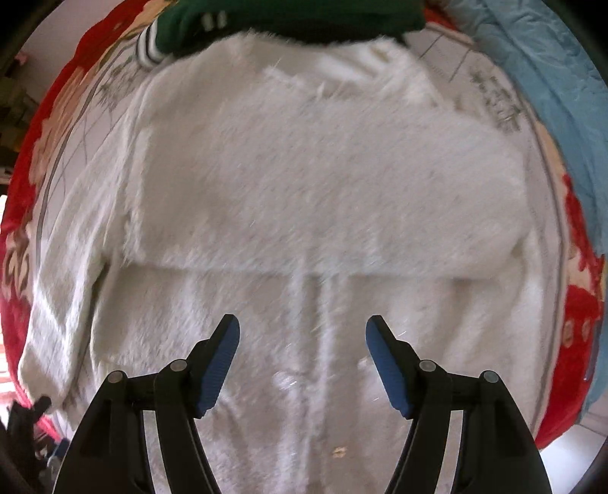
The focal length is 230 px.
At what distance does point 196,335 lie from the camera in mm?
218

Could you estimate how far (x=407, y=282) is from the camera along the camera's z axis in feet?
0.67

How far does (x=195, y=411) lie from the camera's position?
0.06 m

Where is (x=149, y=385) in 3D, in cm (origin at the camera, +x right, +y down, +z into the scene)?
(-5.9, 4.9, 6.7)

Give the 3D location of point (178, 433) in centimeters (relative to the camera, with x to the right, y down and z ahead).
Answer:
(-3.7, 5.2, 4.9)

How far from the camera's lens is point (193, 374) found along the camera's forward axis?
0.245 ft

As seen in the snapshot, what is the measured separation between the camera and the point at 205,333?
21.7 centimetres

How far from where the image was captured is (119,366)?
0.22 m

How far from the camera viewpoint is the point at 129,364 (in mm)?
223

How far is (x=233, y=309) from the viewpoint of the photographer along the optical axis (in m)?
0.22

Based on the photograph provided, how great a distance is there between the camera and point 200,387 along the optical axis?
2.78 inches

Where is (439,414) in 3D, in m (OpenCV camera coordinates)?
(0.044, 0.049, 0.053)
